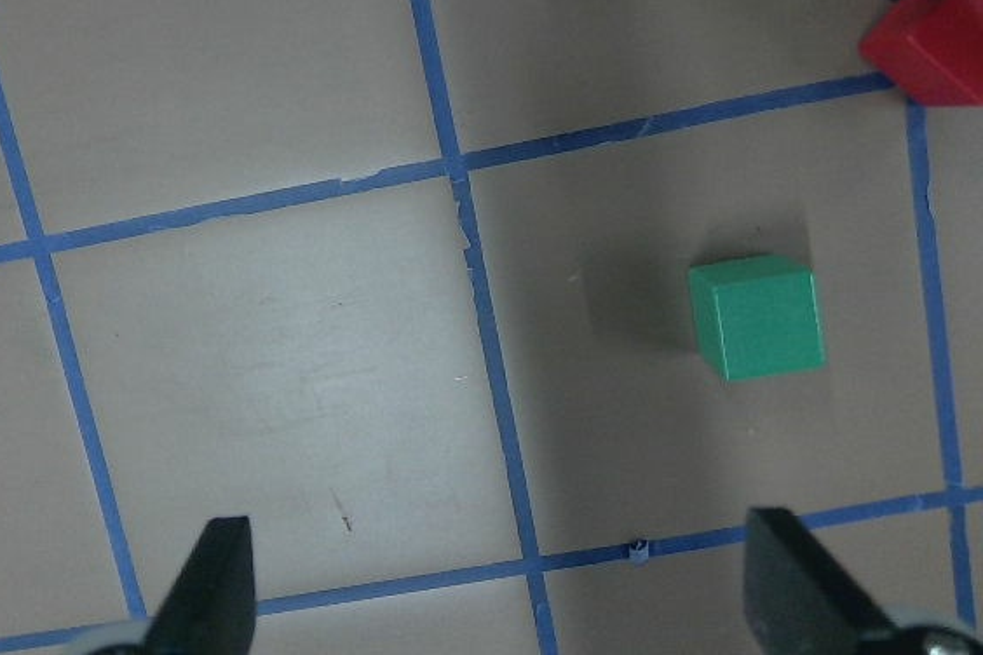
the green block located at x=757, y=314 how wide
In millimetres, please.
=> about 60 millimetres
